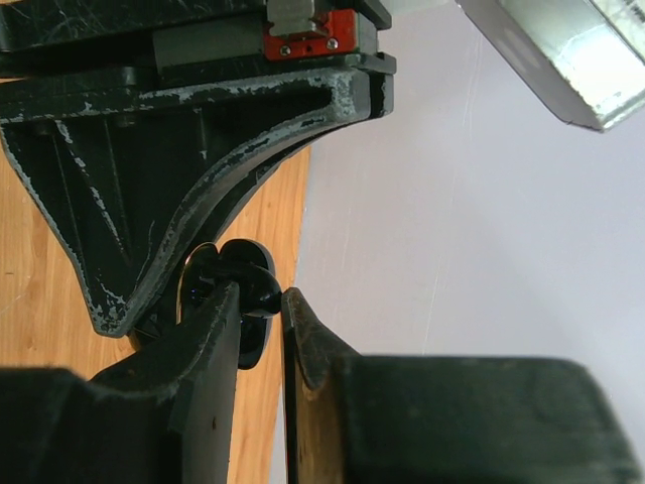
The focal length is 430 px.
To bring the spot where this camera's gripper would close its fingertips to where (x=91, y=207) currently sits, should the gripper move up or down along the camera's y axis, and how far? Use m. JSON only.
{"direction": "up", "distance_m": 0.028}

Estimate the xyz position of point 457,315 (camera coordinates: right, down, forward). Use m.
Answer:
(0.188, 0.103, 0.634)

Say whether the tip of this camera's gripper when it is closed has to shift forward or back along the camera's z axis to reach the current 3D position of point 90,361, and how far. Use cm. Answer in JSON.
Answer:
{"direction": "forward", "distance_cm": 28.3}

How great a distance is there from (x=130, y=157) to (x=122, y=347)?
0.41 meters

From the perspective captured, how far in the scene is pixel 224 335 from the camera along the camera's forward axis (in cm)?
10.7

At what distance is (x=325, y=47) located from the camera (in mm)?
88

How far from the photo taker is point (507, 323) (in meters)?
0.60

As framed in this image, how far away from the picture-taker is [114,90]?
0.10 m

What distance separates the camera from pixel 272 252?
2.246ft

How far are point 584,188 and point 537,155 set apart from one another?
65 millimetres

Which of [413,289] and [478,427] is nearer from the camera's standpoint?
[478,427]

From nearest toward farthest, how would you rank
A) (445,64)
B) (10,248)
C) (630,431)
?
(10,248), (630,431), (445,64)

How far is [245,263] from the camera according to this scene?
14.7cm

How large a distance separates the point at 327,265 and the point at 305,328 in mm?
627

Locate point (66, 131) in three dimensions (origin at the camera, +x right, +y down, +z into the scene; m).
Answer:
(-0.068, -0.029, 0.107)

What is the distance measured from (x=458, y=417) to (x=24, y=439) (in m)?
0.03

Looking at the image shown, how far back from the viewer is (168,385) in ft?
0.20

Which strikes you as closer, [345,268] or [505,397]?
[505,397]

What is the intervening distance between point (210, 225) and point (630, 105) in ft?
0.38

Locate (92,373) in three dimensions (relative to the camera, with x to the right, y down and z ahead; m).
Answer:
(-0.245, 0.140, 0.435)

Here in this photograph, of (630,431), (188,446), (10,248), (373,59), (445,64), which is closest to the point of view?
(188,446)

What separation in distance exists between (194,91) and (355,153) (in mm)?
619

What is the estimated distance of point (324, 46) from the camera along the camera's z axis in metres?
0.09

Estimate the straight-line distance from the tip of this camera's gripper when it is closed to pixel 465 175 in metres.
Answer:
0.53

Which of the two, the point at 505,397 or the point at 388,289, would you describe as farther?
the point at 388,289

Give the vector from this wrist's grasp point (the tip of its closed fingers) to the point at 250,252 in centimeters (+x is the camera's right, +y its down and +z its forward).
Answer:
(-0.4, -1.3, 0.6)

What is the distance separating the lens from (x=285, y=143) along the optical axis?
3.77 inches
